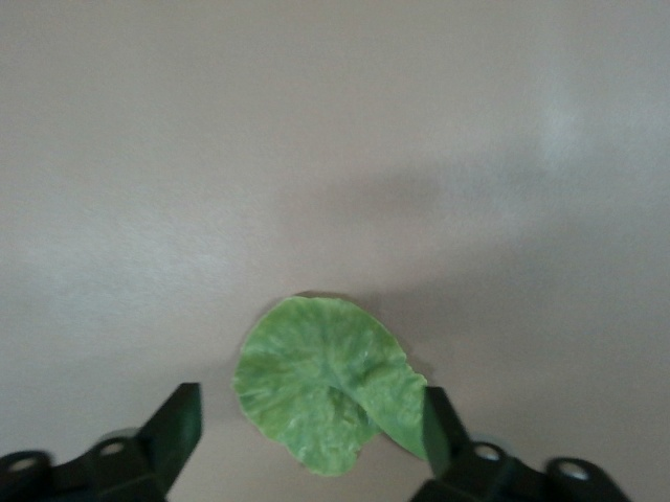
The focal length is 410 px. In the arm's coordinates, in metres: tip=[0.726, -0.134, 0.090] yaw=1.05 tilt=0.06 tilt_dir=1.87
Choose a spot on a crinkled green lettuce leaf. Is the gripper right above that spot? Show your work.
Crinkled green lettuce leaf: pixel (325, 379)
Where the gripper would land: (316, 351)
Error right in the image ≈ 0.005 m
Error up in the image ≈ -0.018 m
Image right, in the arm's axes = (cos(yaw), sin(yaw)) = (cos(1.05), sin(1.05)) = (0.498, 0.867)
Image up, in the arm's axes = (-sin(yaw), cos(yaw)) = (-0.867, 0.498)
Move = error right × image right + error up × image up = 0.005 × (0.498, 0.867) + (-0.018) × (-0.867, 0.498) = (0.018, -0.005) m
Goal = tip + move = (0.726, -0.134) + (0.018, -0.005) = (0.744, -0.139) m
Length of the move = √(0.018² + (-0.005)²) = 0.019 m
Lined up (within 0.02 m)? 0.019 < 0.02, so yes
